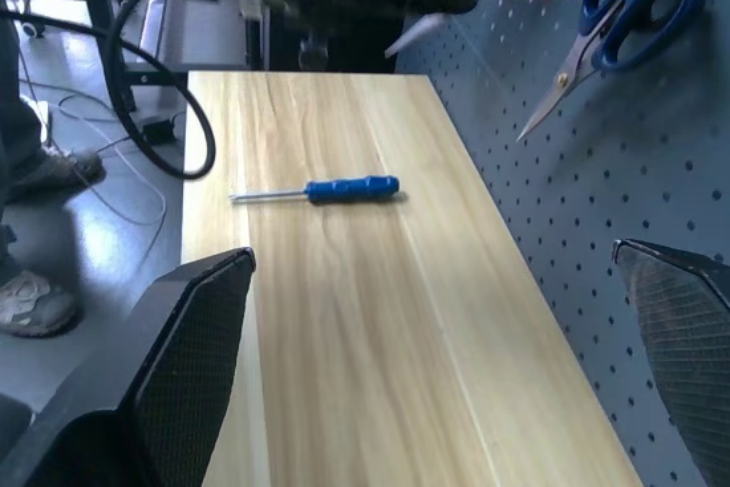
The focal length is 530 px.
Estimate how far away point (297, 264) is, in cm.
41.2
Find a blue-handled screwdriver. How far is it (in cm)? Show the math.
Position in the image: (376, 187)
Opposite edges: (230, 198), (398, 187)
Size in the image = √((398 - 230)² + (198 - 187)²) = 168 px
Real size ≈ 14.8 cm
Distance from the camera = focal length · real size / size in the image = 530 · 14.8 / 168 = 46.7 cm
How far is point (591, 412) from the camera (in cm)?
35.7
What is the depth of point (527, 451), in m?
0.332
